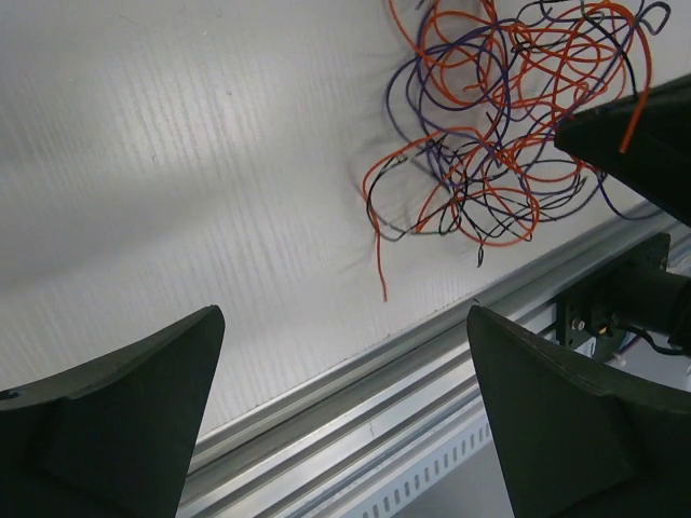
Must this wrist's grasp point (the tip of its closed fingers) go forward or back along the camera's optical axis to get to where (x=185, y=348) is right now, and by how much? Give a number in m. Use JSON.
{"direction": "back", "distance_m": 0.034}

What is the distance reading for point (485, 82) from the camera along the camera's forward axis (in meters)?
0.281

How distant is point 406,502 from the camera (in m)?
0.380

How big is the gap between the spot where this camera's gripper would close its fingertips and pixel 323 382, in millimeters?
153

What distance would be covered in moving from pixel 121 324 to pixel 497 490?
429 mm

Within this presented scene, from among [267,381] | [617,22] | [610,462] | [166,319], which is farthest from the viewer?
[617,22]

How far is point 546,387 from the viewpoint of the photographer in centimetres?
8.8

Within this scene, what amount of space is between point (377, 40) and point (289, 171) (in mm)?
90

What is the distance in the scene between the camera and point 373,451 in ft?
1.091

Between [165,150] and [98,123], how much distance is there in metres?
0.029

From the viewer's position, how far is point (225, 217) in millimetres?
222

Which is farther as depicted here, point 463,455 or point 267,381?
point 463,455

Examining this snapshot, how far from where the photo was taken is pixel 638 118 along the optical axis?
176 mm

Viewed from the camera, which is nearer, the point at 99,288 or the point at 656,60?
the point at 99,288

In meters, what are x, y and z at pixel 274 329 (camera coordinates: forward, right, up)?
(0.257, -0.037, -0.037)

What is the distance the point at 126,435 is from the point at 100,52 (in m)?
0.164

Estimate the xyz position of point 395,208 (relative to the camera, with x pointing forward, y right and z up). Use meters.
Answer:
(0.274, 0.039, 0.039)

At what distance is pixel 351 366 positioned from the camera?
0.977ft

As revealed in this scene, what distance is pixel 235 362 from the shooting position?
0.821 ft

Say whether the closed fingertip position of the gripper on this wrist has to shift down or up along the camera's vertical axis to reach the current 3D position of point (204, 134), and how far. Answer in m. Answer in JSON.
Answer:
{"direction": "up", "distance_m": 0.083}

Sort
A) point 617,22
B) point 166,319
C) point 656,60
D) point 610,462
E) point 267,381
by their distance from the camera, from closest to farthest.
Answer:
point 610,462
point 166,319
point 267,381
point 617,22
point 656,60

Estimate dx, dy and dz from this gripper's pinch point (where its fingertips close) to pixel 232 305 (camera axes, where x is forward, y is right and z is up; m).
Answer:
(0.089, -0.056, -0.004)

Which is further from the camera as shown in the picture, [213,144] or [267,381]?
[267,381]

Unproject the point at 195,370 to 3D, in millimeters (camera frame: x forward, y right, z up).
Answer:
(124, -41, -30)

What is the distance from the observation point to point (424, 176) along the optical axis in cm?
27.8

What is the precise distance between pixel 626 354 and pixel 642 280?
5.29 inches

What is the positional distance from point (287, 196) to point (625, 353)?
1.582 feet
